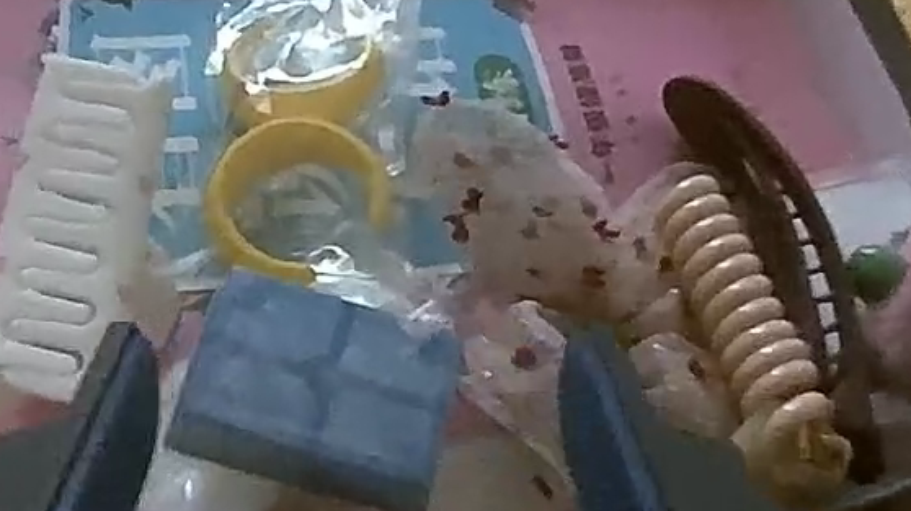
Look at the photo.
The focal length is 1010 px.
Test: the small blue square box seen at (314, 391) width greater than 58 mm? No.
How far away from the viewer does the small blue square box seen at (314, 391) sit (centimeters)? 15.4 cm.
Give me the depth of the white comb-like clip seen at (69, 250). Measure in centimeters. 17.1 cm.
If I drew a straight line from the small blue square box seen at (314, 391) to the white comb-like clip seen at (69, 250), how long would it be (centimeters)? 5.1 cm.
